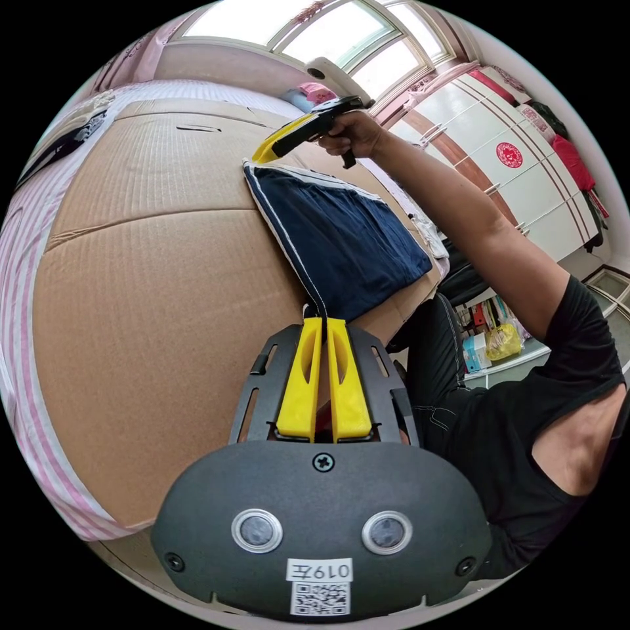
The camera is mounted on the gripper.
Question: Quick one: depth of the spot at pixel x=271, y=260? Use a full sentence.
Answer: In this image, the depth of the spot at pixel x=271, y=260 is roughly 251 mm.

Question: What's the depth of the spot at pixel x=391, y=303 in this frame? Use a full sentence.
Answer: The spot at pixel x=391, y=303 sits 430 mm from the camera.

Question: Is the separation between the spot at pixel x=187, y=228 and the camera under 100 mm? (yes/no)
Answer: No.

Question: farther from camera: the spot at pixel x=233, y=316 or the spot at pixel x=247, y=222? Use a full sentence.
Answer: Of the spot at pixel x=233, y=316 and the spot at pixel x=247, y=222, the one with the larger depth is the spot at pixel x=247, y=222.

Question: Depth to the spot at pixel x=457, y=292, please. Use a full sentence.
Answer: The spot at pixel x=457, y=292 is at a depth of 2020 mm.

